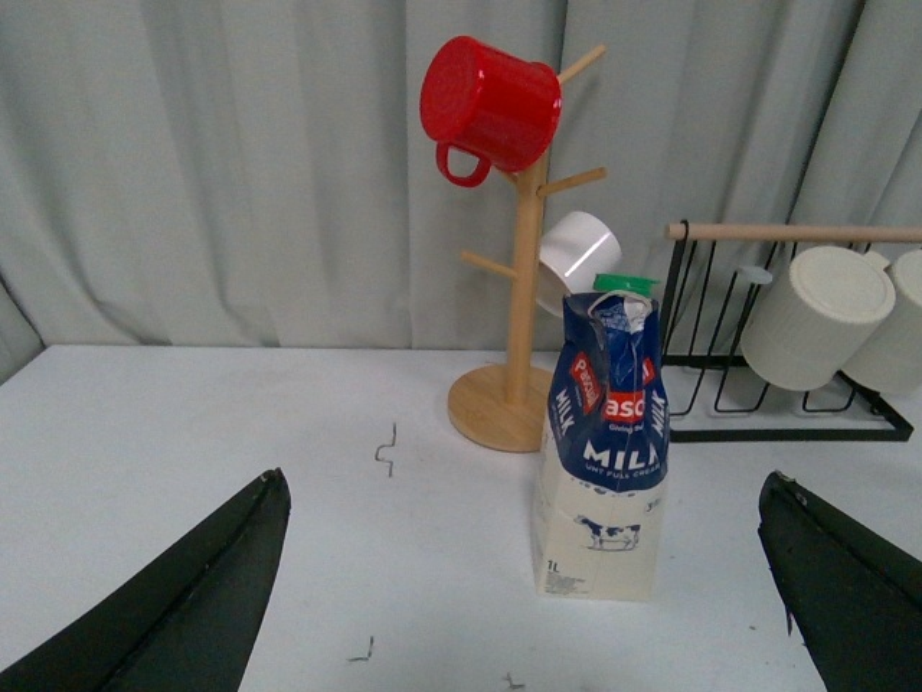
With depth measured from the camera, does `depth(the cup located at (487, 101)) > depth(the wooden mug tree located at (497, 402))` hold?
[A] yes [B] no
B
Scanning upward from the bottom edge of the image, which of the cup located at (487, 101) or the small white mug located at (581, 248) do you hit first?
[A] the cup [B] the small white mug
B
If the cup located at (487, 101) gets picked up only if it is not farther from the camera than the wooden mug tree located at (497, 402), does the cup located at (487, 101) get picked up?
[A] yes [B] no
A
